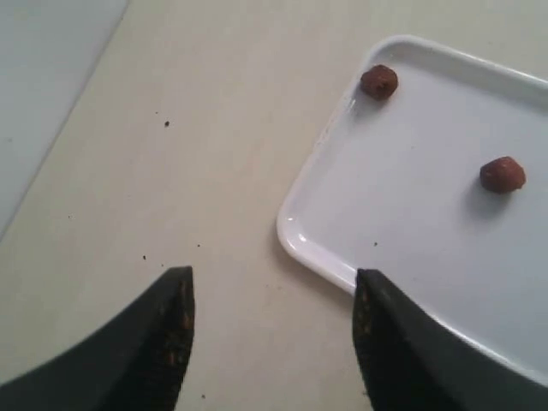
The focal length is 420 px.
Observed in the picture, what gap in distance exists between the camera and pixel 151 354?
83 mm

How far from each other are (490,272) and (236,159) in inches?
8.18

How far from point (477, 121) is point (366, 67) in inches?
3.59

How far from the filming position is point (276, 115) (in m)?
0.356

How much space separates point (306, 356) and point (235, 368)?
0.188ft

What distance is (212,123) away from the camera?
0.373 m

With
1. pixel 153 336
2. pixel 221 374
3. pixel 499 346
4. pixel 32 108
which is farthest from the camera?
pixel 32 108

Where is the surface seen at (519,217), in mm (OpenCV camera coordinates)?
(166, 21, 286)

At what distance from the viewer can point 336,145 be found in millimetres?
334

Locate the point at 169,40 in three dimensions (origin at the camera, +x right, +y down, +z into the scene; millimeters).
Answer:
(-98, -139, 404)

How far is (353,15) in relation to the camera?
351 millimetres

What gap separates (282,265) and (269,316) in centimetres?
4.0

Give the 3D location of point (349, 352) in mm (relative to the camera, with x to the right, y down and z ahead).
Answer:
(55, 119, 304)

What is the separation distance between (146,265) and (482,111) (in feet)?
0.962

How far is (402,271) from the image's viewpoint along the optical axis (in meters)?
0.302

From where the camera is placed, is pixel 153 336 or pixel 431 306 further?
pixel 431 306

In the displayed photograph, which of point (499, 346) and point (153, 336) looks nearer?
point (153, 336)

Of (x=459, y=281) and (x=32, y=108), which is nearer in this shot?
(x=459, y=281)

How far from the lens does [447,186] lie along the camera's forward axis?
11.96 inches

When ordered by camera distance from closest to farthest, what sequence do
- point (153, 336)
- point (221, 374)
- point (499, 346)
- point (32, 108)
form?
point (153, 336) → point (499, 346) → point (221, 374) → point (32, 108)

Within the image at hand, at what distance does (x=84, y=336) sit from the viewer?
372 mm

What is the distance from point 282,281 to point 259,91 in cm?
16.2

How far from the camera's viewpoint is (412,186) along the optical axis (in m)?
0.311
